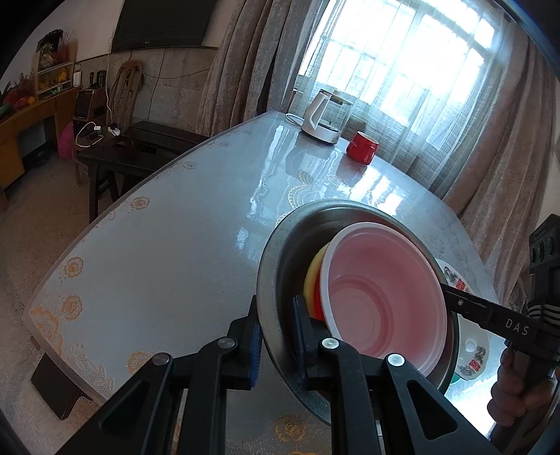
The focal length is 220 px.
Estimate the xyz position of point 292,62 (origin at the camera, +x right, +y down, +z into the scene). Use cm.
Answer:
(6.4, -87.0, 75.6)

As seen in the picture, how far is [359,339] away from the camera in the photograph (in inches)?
5.76

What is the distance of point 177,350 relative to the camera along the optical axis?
145mm

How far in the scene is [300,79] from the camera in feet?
2.872

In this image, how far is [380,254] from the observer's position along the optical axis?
16.3cm

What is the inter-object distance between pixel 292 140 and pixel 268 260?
1.745ft

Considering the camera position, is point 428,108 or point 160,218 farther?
point 428,108

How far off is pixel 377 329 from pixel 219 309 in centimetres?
13.8

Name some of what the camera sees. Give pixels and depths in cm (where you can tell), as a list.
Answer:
- steel basin (298,252): 14.1 cm
- white plate (469,353)
- yellow bowl (312,276): 11.7 cm
- pink bowl (382,297): 16.6 cm
- glossy flowered table (158,262): 19.0 cm
- white kettle (322,115)

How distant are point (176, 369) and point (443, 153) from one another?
4.563 feet

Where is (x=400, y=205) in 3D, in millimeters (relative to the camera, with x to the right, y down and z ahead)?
(326, -102, 502)

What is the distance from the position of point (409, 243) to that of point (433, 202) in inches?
30.86

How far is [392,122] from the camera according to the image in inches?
34.57

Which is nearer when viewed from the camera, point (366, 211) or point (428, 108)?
point (366, 211)

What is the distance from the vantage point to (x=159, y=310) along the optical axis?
0.527 feet

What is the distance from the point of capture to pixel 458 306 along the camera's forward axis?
12.6cm

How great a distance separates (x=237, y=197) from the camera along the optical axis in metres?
0.297

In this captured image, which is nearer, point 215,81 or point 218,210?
point 218,210
